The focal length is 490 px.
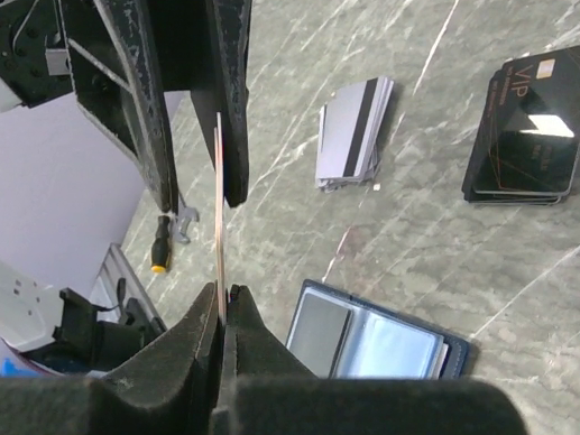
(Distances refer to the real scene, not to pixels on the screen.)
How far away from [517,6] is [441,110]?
0.261 ft

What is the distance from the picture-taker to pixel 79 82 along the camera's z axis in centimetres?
17.7

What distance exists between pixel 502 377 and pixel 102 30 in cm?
25.6

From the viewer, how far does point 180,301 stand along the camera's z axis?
59.1cm

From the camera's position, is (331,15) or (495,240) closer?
(495,240)

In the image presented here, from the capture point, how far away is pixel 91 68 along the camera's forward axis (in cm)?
17.8

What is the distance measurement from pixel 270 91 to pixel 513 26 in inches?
11.39

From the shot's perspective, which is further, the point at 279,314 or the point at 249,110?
the point at 249,110

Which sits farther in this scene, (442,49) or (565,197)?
(442,49)

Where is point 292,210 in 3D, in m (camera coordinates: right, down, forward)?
(0.001, -0.007, 0.466)

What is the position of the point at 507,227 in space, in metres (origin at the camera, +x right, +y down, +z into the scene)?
(0.126, 0.006, 0.295)

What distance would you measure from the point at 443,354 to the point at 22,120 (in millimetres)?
696

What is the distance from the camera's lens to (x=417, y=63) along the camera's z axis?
39.6 cm

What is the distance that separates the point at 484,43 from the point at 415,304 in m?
0.19

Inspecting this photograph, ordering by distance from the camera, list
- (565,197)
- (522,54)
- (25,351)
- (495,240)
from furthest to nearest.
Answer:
(25,351)
(522,54)
(495,240)
(565,197)

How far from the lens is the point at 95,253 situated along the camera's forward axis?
33.47 inches

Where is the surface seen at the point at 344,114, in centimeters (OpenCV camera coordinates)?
(4.6, -8.8, 42.6)

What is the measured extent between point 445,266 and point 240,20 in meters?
0.22

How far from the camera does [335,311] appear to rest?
0.36m

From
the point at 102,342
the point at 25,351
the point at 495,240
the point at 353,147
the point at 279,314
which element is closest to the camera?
the point at 495,240

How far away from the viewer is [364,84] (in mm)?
418

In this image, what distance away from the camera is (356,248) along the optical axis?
385 millimetres

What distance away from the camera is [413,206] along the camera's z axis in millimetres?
354
